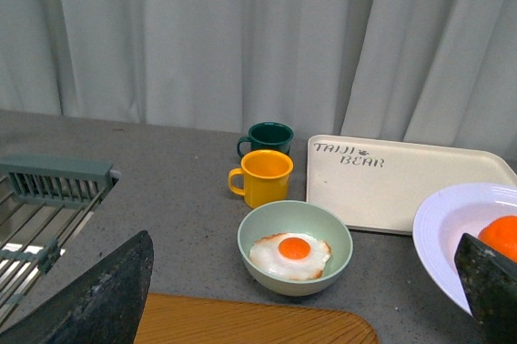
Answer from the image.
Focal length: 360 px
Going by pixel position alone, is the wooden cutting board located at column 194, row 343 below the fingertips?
Yes

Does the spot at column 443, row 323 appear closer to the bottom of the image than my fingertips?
Yes

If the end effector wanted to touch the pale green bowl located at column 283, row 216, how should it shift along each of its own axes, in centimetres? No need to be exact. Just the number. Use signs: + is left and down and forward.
[-1, +22, +31]

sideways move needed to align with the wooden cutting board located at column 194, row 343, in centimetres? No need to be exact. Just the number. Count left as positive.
+8

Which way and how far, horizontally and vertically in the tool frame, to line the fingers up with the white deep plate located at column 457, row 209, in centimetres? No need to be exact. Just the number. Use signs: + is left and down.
[-23, +20]

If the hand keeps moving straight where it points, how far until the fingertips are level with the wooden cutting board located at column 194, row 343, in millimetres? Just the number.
148

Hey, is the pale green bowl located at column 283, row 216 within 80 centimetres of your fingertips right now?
Yes

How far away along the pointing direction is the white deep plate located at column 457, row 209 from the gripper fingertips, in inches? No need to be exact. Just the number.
12

